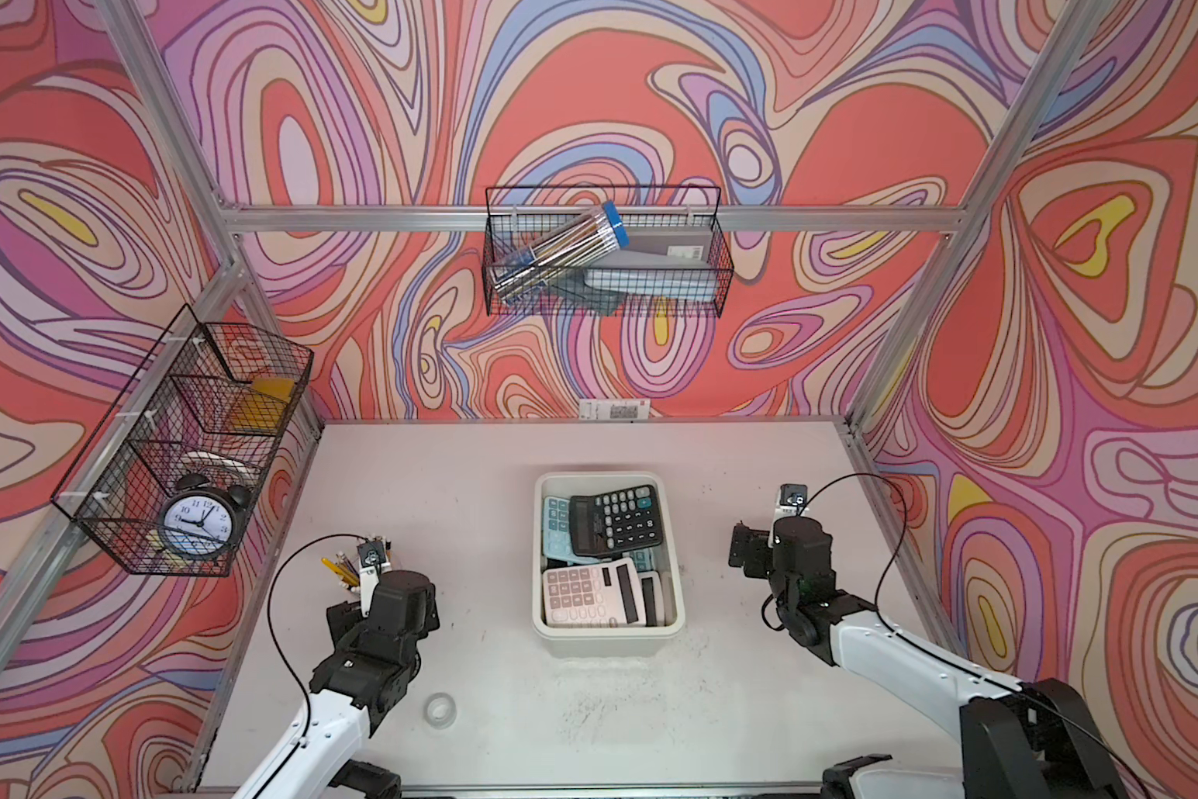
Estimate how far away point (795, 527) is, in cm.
70.5
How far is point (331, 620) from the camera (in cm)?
74.2
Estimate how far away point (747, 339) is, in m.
1.12
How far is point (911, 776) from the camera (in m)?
0.57
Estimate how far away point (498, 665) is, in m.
0.90
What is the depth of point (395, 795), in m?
0.67
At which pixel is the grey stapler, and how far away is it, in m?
(668, 274), 0.898 m
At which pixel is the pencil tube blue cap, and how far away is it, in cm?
(601, 231), 79.1 cm
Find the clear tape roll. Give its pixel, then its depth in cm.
(439, 708), 84.9 cm
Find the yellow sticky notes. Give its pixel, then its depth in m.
(262, 407), 0.799 m
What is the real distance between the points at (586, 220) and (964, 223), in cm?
61.8
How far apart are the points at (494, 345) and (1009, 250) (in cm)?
85.0
